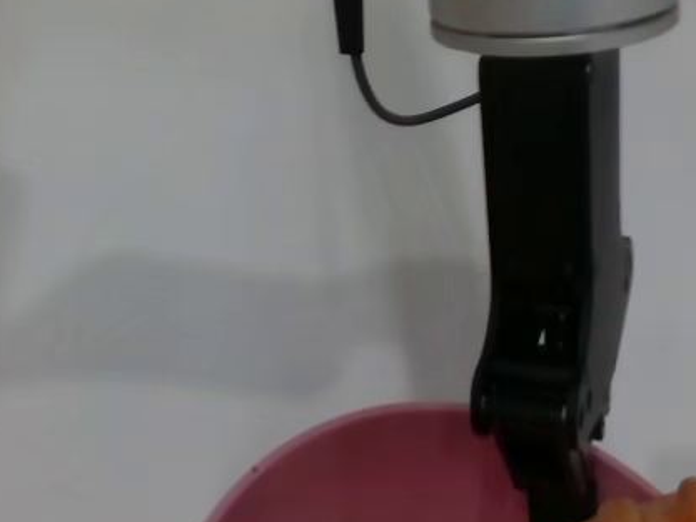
The point at (186,464) appears at a camera distance of 14.8 inches.
The distance between the lens and the point at (22,60) is 18.8 inches.
Measured from the camera, the point at (299,65) is 21.0 inches away.
The distance from the camera to the point at (680,192) exceeds that to the point at (207,406) by 7.2 inches.
